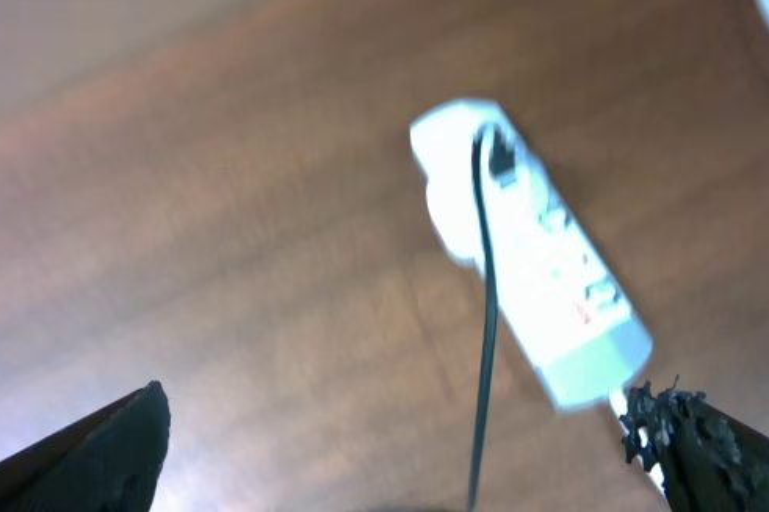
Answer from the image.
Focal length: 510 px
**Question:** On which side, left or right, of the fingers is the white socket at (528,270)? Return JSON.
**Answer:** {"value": "right"}

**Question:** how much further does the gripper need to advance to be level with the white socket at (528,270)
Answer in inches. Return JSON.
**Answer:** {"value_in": 8}

